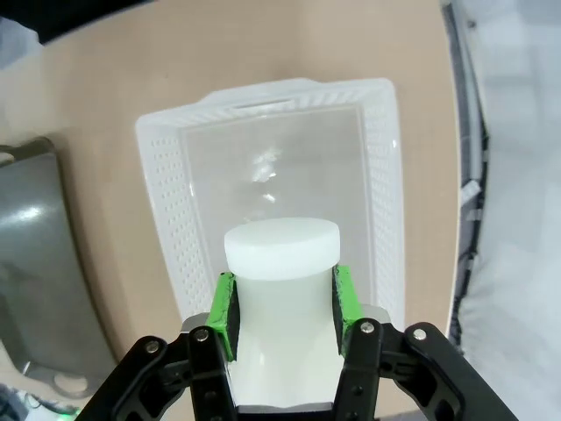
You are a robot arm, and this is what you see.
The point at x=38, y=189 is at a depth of 331 mm.
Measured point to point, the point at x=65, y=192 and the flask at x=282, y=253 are 346 mm apart.
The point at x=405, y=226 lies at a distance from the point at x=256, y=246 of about 255 mm.
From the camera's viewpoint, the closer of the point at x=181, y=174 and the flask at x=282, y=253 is the flask at x=282, y=253.
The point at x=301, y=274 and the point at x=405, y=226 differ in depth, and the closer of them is the point at x=301, y=274.
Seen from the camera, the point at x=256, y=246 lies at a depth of 124 mm.
